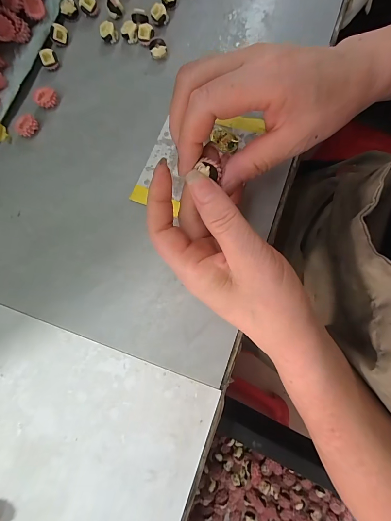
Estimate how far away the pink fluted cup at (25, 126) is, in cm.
26.1
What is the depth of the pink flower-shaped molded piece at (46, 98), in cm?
26.5
